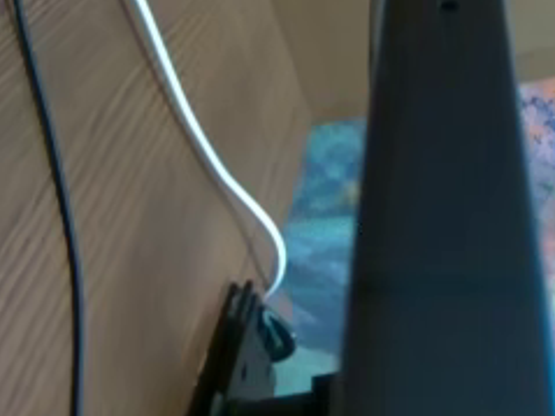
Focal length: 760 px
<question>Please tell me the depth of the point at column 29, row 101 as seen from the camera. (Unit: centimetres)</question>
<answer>45.4</answer>
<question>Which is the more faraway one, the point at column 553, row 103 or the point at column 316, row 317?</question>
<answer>point at column 316, row 317</answer>
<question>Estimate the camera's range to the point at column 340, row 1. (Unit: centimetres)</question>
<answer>92.8</answer>
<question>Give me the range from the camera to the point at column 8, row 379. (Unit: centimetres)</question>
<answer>40.5</answer>
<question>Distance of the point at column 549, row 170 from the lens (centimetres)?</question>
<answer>101.8</answer>
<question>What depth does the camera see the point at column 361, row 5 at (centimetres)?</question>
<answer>92.4</answer>
